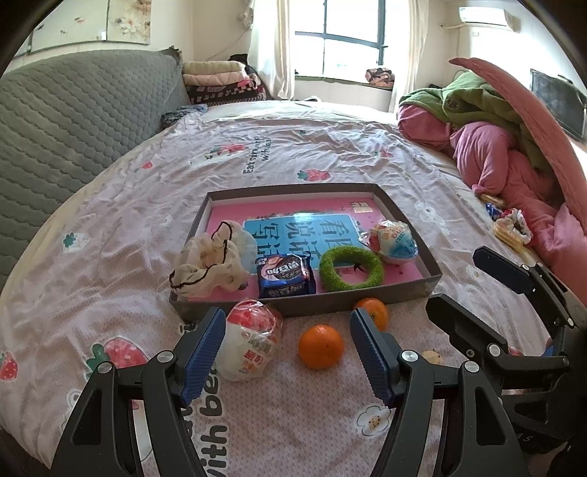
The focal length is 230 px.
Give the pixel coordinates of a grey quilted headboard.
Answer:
(73, 110)

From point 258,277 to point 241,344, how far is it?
0.085 meters

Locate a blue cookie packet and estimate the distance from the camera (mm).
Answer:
(285,275), 229 mm

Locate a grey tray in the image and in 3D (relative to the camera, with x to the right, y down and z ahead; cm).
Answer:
[312,305], at (2.2, 5.2, 21.6)

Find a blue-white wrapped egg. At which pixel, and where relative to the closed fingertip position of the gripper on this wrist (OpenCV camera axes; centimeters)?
(393, 240), offset (11.9, -4.7, 11.2)

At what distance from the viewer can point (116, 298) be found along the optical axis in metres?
0.230

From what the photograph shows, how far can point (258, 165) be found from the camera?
0.499 m

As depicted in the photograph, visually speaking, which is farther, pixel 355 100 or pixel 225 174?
pixel 355 100

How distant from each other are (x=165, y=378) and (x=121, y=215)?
419 millimetres

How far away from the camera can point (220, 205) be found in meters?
0.376

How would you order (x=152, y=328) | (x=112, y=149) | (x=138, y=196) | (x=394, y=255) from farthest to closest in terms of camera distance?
(x=112, y=149)
(x=138, y=196)
(x=394, y=255)
(x=152, y=328)

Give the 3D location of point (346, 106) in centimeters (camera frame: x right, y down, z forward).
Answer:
(39.1, -101.1, 131.4)

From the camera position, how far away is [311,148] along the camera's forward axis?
1.911 feet

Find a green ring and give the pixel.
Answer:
(327, 270)

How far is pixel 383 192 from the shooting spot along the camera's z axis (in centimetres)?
35.9

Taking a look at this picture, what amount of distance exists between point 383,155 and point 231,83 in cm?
152.6

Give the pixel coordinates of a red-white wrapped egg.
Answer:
[250,341]

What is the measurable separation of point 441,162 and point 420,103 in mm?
349

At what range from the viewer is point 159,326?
20.7cm

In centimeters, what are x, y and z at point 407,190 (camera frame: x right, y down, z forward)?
(25.5, -13.4, 43.5)

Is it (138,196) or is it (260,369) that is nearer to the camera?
(260,369)

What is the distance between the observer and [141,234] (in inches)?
12.21

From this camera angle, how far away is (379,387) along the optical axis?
7.0 centimetres
